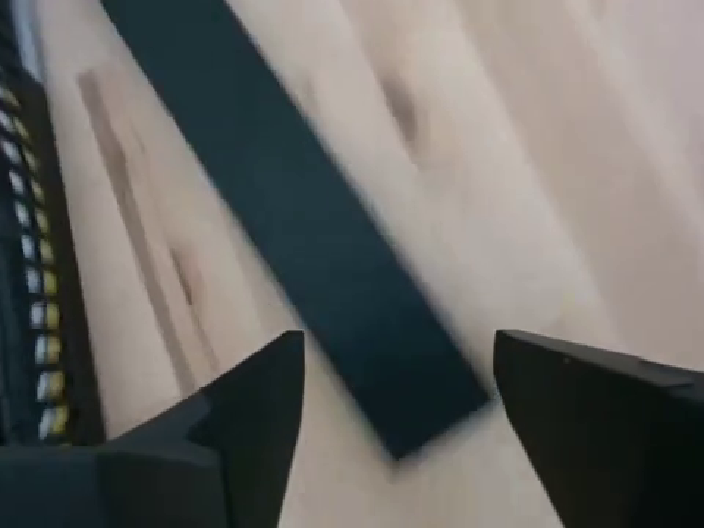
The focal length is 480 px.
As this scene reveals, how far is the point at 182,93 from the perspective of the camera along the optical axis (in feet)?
0.724

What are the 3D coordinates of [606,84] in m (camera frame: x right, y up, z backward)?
(0.106, 0.075, -0.197)

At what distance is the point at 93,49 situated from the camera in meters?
0.234

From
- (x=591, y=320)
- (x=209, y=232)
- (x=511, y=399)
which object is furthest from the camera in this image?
(x=209, y=232)

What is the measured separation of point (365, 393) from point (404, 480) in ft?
0.122

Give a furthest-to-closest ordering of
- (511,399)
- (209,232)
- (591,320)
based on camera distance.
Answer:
(209,232) → (591,320) → (511,399)

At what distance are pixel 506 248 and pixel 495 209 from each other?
0.017m

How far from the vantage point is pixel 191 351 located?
207 mm

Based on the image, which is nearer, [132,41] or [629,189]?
[629,189]

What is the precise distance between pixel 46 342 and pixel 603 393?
0.204 metres

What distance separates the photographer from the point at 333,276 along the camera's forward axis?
20.0cm

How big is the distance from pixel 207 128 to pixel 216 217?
0.042 meters

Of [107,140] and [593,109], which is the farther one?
[107,140]

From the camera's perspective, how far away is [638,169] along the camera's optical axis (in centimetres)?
19.1

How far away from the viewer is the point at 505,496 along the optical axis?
0.182 metres

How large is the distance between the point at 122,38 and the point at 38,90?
0.048 m

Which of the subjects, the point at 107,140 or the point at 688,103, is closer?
the point at 688,103

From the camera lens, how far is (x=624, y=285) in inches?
7.31

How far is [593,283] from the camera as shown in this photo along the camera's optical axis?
0.187 meters

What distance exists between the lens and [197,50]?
0.729 ft

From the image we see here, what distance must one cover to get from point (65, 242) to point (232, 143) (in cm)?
8.9

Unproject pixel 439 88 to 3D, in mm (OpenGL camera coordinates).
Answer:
(38, 76, -206)

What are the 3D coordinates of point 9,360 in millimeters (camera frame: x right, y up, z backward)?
(-128, -36, -176)
